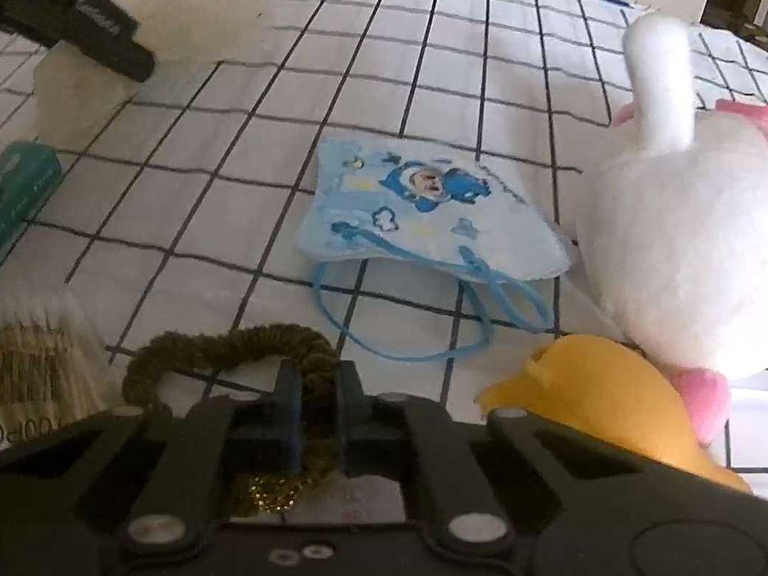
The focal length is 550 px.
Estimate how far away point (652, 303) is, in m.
0.15
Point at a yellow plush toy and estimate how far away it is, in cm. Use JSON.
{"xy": [617, 406], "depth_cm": 13.1}
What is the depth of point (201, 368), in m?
0.17
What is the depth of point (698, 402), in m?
0.13
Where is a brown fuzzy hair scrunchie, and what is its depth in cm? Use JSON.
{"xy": [222, 351], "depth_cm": 16.9}
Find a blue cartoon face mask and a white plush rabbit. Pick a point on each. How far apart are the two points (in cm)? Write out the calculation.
Blue cartoon face mask: at (419, 214), depth ≈ 21.0 cm
White plush rabbit: at (712, 243), depth ≈ 13.0 cm
Offset across the image ≈ 7.7 cm
Depth offset = 21.0 - 13.0 = 8.0 cm
Straight-line distance = sqrt(offset across the image^2 + depth offset^2) = sqrt(7.7^2 + 8.0^2) = 11.1 cm
